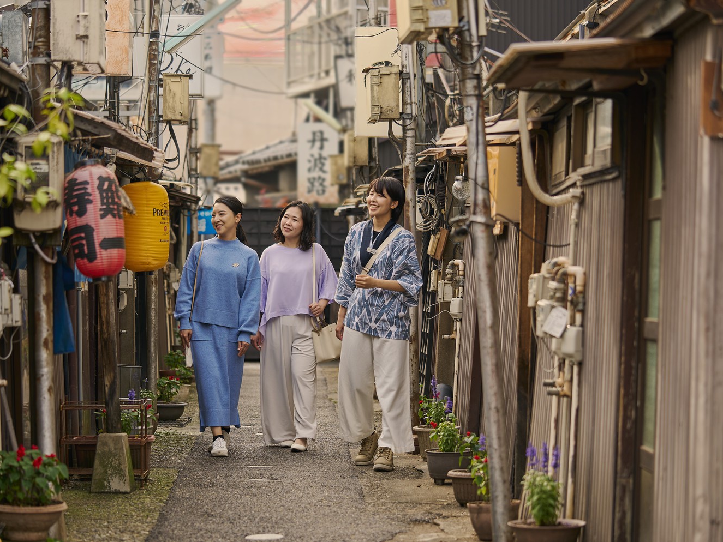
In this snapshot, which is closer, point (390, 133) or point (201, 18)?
point (390, 133)

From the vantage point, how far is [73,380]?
9901 mm

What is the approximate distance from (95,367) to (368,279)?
10.7 feet

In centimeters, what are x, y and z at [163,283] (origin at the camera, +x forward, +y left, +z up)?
(1868, 352, -23)

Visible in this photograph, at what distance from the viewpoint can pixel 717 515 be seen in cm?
481

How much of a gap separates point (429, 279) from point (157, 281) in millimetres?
5318

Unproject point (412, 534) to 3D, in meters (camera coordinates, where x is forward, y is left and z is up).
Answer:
(7.64, -0.37, -1.90)

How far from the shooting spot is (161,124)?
21.2 metres

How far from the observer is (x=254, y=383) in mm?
19862

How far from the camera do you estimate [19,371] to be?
26.3 ft

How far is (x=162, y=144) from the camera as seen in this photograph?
23310mm

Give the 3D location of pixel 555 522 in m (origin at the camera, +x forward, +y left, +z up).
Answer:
(6.34, -1.15, -1.50)

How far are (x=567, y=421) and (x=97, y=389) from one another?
588 centimetres

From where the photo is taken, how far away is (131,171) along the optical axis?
10882mm

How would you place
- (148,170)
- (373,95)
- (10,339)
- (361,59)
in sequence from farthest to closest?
(361,59)
(373,95)
(148,170)
(10,339)

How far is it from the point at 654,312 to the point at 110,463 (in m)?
5.09

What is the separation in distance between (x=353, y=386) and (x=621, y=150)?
16.5ft

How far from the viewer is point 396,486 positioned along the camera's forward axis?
957 centimetres

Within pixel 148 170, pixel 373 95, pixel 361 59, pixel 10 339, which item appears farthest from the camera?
pixel 361 59

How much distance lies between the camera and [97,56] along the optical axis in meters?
7.95

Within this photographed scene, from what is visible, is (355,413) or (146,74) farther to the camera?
(146,74)

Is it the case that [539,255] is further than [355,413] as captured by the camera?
No

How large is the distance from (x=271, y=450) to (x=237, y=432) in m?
1.59
